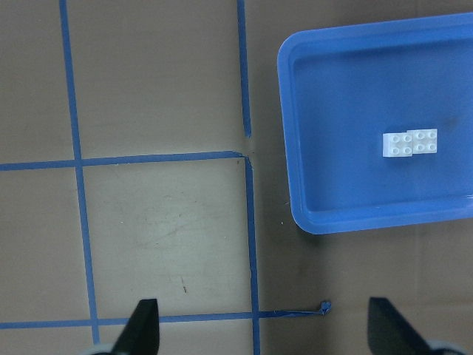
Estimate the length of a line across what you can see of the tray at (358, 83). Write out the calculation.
Actual span ≈ 26.4 cm
Edges: (373, 23), (393, 225)
Apparent span = √((393 - 373)² + (225 - 23)²) = 203 px
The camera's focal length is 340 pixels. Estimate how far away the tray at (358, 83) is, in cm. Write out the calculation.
Distance = focal length × actual span / apparent span = 340 × 26.4 / 203 = 44.2 cm
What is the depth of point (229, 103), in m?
0.477
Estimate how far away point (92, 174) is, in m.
0.489
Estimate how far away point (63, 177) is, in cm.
48.9
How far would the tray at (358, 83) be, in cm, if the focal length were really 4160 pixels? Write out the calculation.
Distance = focal length × actual span / apparent span = 4160 × 26.4 / 203 = 541.0 cm
